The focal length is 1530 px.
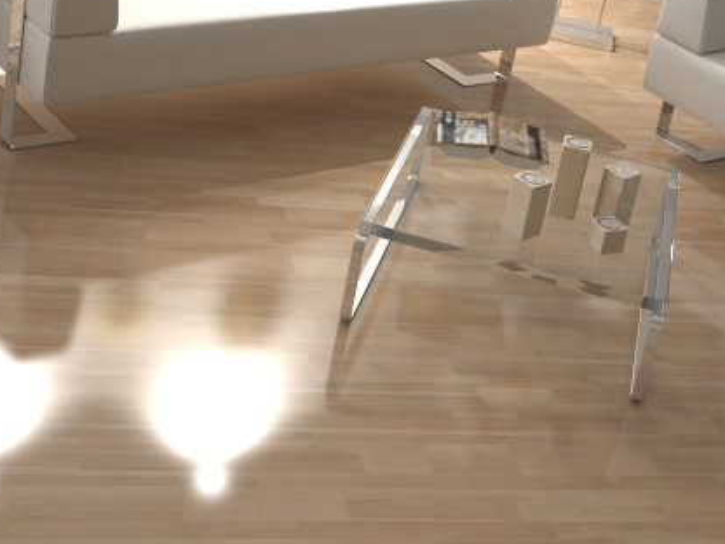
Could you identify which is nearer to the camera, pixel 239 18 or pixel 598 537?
pixel 598 537

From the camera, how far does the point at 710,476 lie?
3284mm

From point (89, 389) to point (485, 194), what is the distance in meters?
1.07

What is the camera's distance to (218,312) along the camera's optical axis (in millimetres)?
3500

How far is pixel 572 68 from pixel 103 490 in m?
2.83

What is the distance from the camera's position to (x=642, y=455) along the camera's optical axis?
3306 millimetres

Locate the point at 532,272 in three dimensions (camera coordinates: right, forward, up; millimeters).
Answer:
(376, 3415, 1)

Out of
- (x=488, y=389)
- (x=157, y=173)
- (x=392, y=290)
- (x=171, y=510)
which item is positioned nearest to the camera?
(x=171, y=510)

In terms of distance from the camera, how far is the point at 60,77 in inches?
150

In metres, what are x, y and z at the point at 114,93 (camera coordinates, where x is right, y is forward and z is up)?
(-0.64, 3.93, 0.46)

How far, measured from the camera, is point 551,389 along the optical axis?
11.4ft

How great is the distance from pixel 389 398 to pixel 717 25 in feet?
5.83

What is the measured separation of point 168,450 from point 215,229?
2.94ft

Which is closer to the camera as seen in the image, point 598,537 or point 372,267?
point 598,537

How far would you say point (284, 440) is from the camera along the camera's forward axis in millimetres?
3139

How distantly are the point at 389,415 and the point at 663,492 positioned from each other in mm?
577

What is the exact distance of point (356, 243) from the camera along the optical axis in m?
3.45

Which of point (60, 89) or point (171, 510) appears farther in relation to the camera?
point (60, 89)

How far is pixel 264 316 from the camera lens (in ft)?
11.5

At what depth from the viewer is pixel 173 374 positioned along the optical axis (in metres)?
3.27

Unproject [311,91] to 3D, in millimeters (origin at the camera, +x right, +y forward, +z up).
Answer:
(-159, 4672, 552)

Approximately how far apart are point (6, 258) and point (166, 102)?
102 cm

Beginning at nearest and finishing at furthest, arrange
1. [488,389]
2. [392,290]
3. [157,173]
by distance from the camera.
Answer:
[488,389] → [392,290] → [157,173]
